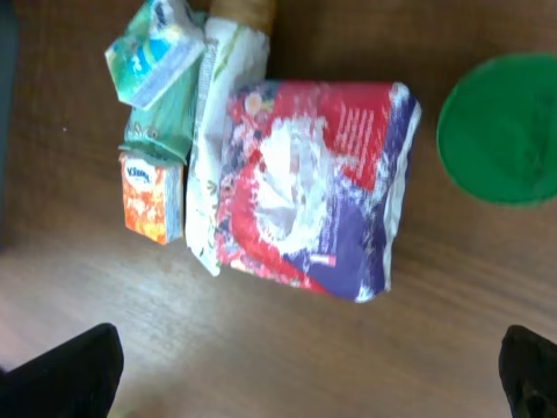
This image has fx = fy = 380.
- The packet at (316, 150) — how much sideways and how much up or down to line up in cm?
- Right 0.5 centimeters, then up 1.0 centimeters
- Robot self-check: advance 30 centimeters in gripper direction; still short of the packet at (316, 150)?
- No
